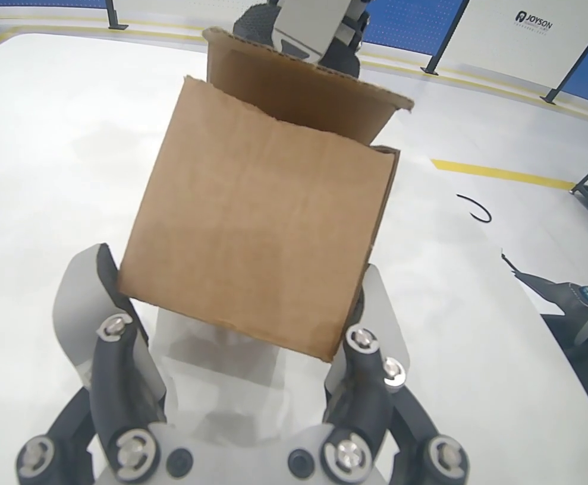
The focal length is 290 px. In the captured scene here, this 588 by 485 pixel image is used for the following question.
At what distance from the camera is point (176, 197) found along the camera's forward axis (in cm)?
9.6

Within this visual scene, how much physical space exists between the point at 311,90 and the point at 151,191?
64 millimetres

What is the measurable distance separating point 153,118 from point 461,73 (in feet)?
12.256

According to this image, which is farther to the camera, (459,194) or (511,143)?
(511,143)

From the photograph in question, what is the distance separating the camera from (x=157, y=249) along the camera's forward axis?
0.305ft

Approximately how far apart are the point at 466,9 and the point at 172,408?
3.717m

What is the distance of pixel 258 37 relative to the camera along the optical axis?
0.128 m

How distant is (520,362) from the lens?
20.8 centimetres

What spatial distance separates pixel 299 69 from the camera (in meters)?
0.093

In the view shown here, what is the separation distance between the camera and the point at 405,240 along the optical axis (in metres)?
0.266

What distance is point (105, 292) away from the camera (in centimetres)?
8.2

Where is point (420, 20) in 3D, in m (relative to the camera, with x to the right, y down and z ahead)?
(1.119, -1.973, 2.741)

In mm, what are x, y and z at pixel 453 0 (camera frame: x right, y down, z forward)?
(1374, -2070, 2637)

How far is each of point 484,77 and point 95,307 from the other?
13.430 ft

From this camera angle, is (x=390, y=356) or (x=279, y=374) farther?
(x=279, y=374)

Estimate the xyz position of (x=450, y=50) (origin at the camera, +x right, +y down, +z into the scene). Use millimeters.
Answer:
(1500, -1836, 2992)

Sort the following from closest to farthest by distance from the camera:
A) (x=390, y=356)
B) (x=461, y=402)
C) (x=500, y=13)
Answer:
(x=390, y=356), (x=461, y=402), (x=500, y=13)

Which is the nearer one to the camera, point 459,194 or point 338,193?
point 338,193

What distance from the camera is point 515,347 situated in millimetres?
216

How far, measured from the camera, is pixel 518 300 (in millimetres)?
252

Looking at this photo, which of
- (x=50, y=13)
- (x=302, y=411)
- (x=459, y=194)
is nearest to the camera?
(x=302, y=411)

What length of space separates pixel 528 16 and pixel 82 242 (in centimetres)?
403.0

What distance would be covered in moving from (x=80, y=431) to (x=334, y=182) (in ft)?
0.367
